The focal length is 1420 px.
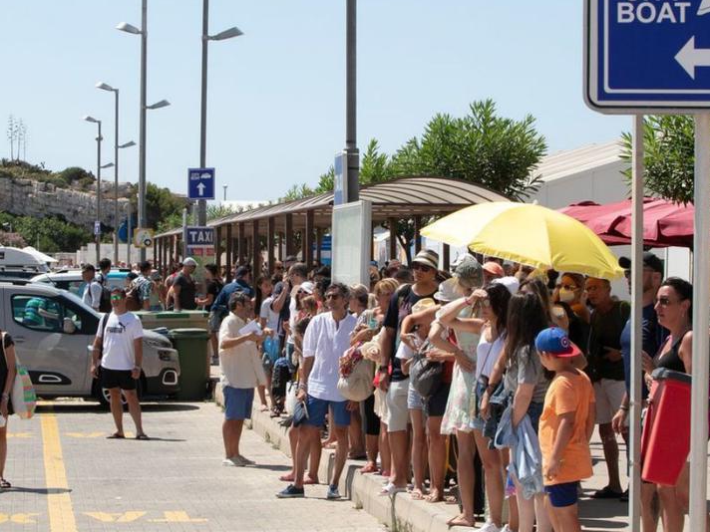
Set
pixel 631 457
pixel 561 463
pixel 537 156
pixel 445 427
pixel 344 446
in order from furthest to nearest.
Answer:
pixel 537 156
pixel 344 446
pixel 445 427
pixel 561 463
pixel 631 457

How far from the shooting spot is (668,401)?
23.6ft

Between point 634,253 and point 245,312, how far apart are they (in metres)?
9.03

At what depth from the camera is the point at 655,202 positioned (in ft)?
52.9

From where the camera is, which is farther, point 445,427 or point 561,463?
point 445,427

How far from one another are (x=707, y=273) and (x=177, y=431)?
1306cm

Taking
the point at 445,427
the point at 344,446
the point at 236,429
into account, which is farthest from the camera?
the point at 236,429

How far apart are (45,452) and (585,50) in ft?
36.9

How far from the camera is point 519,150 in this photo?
37.0 meters

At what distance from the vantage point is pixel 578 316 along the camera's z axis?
31.3 ft

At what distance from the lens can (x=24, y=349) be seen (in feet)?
60.0

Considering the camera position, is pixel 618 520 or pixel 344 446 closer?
pixel 618 520

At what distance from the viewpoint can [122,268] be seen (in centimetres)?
3913

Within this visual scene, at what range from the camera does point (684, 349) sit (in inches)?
296

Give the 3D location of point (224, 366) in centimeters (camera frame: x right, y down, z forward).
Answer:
(-120, 93, 1311)

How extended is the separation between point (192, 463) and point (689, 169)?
6.12m

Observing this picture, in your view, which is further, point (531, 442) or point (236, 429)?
point (236, 429)

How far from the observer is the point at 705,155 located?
4077 mm

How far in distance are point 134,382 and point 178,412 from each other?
3.13 metres

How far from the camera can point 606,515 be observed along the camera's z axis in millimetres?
9315

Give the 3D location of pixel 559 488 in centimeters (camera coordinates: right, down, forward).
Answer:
(101, 110, 706)

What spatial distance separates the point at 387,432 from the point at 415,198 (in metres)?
7.84

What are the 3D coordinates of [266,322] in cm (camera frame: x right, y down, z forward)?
(-111, 71, 1787)
